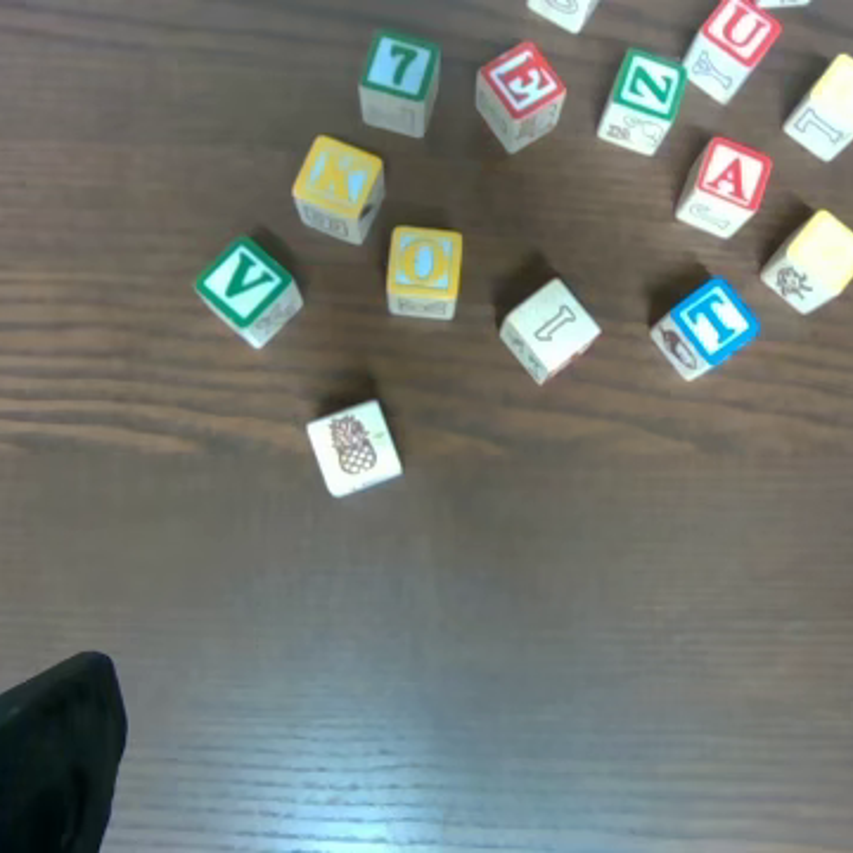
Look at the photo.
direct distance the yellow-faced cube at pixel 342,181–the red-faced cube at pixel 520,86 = 4 inches
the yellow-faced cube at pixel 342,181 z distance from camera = 13 inches
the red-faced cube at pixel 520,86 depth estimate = 13 inches
